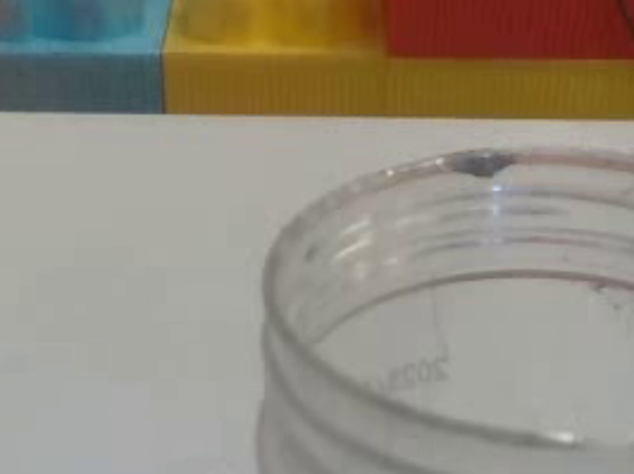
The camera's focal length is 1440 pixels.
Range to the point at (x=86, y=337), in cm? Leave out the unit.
54.5
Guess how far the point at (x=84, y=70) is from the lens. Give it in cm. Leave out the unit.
93.2
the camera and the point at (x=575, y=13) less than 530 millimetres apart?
Nope
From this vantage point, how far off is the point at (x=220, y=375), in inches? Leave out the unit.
20.8
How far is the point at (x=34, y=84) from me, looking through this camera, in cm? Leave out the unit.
93.7
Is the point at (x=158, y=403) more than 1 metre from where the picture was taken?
Nope
